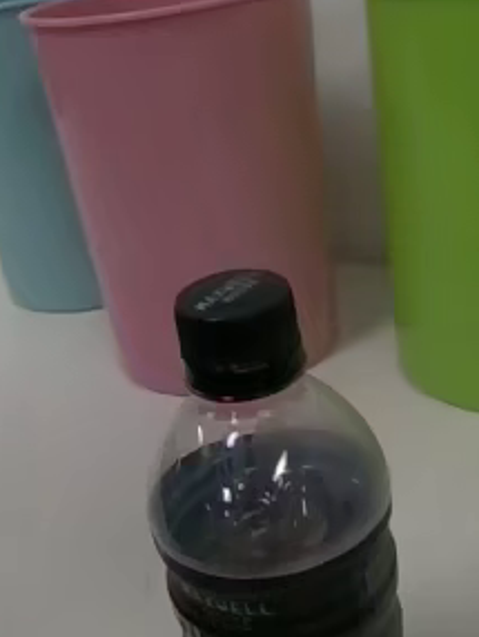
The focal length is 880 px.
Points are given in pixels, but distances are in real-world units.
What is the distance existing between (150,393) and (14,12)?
0.849 feet

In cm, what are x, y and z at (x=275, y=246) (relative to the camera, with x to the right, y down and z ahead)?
(2.1, -4.0, 50.4)

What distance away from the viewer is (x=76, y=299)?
678 millimetres

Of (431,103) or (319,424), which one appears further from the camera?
(431,103)

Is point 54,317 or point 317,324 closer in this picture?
point 317,324

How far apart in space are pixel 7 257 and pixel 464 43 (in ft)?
1.344

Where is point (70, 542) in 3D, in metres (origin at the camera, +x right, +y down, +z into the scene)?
(-0.083, 0.111, 0.427)

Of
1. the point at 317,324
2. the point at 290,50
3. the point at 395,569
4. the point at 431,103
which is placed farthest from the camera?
the point at 317,324

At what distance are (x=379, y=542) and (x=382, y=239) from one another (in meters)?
0.472

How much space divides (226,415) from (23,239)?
47.7cm

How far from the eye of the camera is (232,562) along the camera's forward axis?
217mm

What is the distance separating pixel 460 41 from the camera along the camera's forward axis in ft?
1.288

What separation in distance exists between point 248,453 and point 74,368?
39.5 cm

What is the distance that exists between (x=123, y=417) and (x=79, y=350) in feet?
0.356

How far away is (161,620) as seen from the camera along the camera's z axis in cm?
36.9

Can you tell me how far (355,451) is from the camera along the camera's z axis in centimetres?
22.7

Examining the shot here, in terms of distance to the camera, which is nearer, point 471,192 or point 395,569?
point 395,569

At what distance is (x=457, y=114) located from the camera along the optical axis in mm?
409

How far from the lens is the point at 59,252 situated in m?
0.660

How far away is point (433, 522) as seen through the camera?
40.1 cm

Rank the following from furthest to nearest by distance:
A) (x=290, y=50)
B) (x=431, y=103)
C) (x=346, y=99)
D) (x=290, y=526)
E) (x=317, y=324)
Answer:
(x=346, y=99) → (x=317, y=324) → (x=290, y=50) → (x=431, y=103) → (x=290, y=526)

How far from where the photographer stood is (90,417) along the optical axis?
0.534 metres

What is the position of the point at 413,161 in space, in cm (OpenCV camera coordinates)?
(8.6, -7.7, 43.9)
